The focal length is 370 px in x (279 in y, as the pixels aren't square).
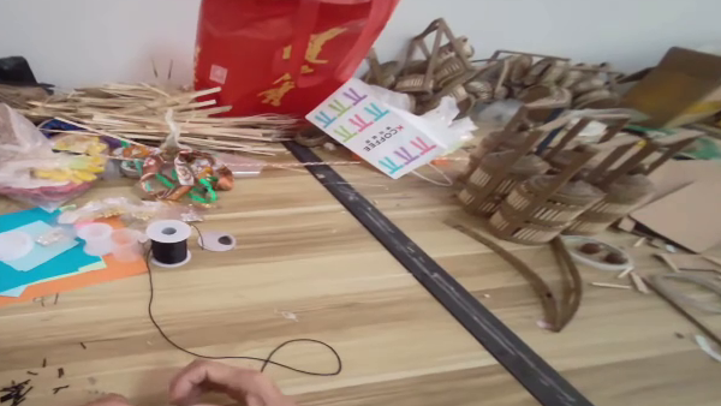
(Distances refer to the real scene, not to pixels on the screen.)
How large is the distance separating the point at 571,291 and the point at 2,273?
77.4 cm

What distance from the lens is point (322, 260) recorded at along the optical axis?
0.562m

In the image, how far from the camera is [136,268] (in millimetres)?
432

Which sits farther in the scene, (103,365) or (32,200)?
(32,200)

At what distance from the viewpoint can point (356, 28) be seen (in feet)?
2.420

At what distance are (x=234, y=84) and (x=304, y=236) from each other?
46.3cm

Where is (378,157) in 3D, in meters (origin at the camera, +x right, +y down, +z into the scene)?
(0.028, -0.122, 0.880)

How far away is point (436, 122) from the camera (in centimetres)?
98.9

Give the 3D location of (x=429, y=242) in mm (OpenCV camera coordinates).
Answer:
(99, 85, 668)

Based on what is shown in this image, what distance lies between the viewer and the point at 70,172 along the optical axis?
53.4cm

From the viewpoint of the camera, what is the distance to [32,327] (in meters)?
0.302

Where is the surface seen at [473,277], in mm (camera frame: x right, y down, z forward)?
(147, 142, 615)

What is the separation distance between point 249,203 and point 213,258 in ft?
0.604

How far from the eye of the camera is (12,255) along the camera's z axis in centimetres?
37.9

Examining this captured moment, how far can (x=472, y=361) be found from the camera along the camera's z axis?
46.7 centimetres

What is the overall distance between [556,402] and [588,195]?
14.58 inches

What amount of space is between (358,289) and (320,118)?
1.822 ft

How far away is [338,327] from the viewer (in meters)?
0.453

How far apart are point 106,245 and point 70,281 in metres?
0.085
